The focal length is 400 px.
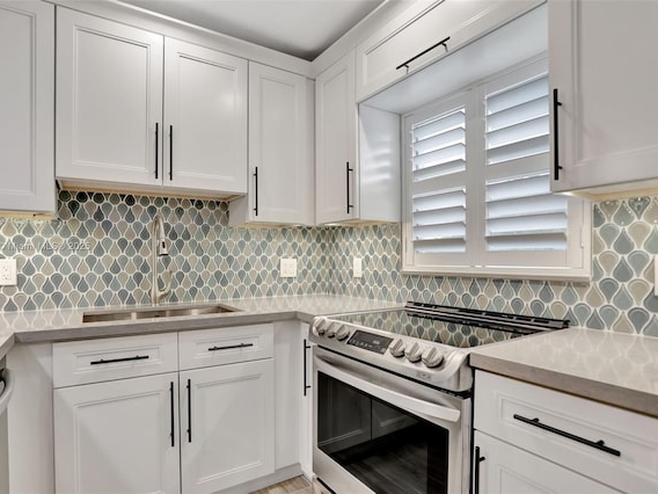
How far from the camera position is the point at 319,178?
2.40 m

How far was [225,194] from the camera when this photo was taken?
2.24 metres

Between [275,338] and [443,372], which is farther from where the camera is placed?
[275,338]

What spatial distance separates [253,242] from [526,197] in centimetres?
156

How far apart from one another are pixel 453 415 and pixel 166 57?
1998mm

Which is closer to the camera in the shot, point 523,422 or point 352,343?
point 523,422

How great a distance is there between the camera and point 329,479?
1.72m

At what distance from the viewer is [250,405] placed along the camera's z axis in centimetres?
192

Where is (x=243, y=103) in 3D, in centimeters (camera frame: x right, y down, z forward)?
(-47, -79, 219)

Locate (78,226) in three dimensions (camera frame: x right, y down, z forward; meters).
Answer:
(-1.29, -0.10, 2.01)

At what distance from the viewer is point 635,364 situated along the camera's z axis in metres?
1.04

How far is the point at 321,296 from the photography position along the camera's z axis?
2631 mm

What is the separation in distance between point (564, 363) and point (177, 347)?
1443 millimetres

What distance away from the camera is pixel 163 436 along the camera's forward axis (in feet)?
5.58

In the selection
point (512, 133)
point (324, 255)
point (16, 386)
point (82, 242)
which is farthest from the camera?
point (324, 255)

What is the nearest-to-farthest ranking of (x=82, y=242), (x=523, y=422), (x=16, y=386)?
(x=523, y=422) → (x=16, y=386) → (x=82, y=242)

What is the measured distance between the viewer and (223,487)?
6.06 ft

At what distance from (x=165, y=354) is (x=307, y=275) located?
1.21 meters

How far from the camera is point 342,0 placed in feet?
6.38

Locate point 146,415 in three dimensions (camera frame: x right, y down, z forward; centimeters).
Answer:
(-77, 71, 167)

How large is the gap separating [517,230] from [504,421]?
87 cm

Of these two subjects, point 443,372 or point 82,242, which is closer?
point 443,372

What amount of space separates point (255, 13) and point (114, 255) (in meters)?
1.46
